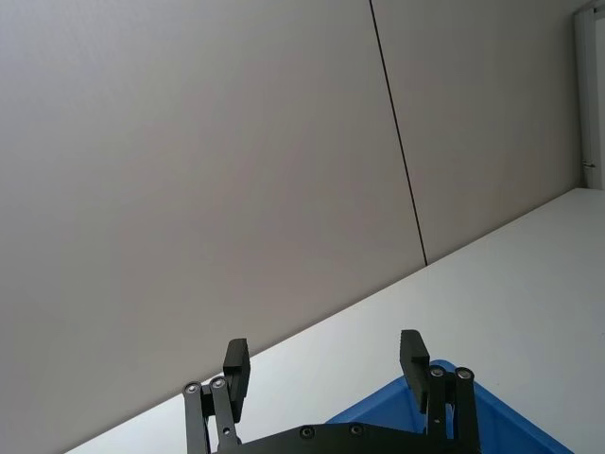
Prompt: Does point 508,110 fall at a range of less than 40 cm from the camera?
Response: No.

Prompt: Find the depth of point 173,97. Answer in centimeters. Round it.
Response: 48 cm.

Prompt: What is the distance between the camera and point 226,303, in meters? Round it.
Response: 0.56 m.

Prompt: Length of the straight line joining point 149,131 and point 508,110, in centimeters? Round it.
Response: 64 cm.

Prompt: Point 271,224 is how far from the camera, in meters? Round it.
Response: 0.56 m.

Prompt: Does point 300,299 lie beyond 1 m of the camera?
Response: No.

